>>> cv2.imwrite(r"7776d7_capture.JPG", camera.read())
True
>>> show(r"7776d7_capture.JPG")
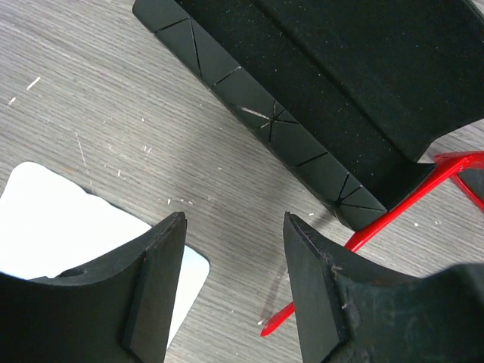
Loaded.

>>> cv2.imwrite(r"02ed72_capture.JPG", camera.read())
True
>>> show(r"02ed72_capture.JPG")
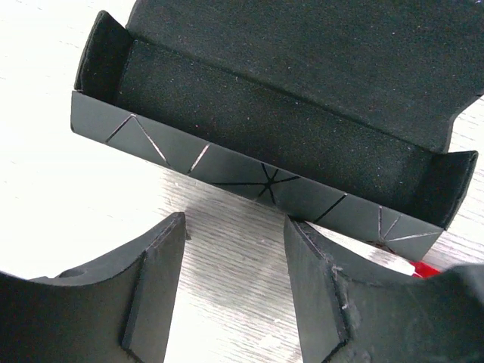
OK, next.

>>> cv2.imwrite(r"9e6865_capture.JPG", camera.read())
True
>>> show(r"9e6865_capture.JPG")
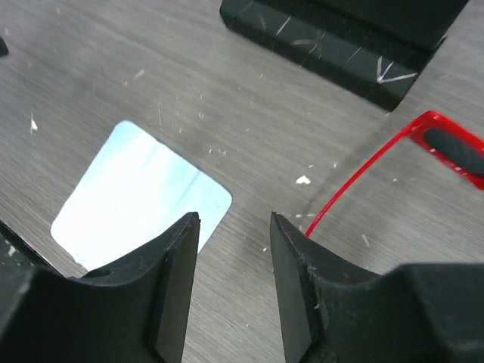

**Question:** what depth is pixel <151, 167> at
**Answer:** 26.8 cm

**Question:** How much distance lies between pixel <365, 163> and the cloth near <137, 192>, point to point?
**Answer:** 19.5 cm

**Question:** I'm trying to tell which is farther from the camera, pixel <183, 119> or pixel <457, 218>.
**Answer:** pixel <183, 119>

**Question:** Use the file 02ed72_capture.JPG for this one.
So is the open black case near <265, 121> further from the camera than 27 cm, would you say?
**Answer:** no

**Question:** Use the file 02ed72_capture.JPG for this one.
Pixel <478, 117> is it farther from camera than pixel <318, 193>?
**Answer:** yes

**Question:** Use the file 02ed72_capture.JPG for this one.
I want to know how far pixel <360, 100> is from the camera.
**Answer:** 13.9 cm

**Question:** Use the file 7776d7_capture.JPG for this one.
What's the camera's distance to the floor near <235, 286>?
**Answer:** 18.4 cm

